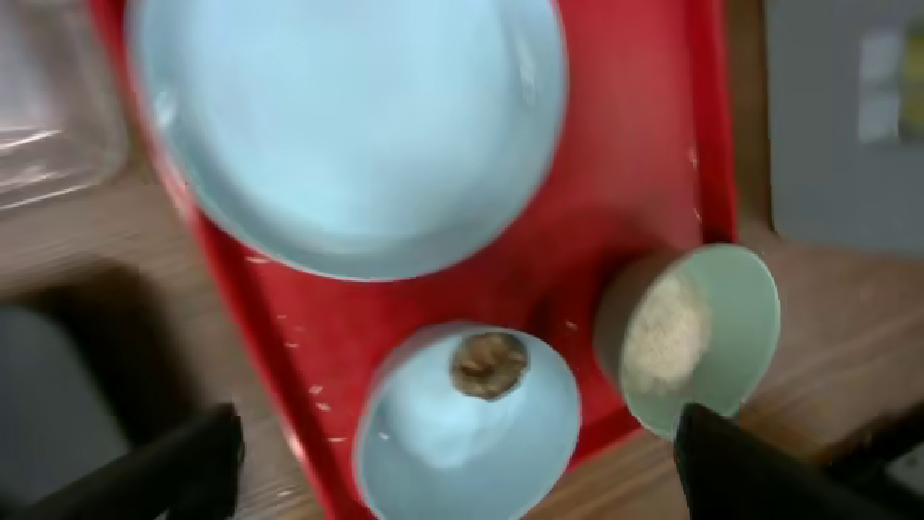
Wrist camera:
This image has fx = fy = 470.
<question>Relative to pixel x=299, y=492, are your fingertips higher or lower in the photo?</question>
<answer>higher</answer>
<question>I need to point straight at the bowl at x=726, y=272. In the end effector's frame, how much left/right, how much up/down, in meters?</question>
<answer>0.167 meters to the right / 0.063 meters down</answer>
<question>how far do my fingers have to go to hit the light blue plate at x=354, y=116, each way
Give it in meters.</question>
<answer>0.051 meters to the left / 0.036 meters up / 0.159 meters forward</answer>
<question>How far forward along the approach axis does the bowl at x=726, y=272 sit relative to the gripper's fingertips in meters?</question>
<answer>0.191 meters</answer>
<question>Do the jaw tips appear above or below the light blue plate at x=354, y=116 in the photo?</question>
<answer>below</answer>
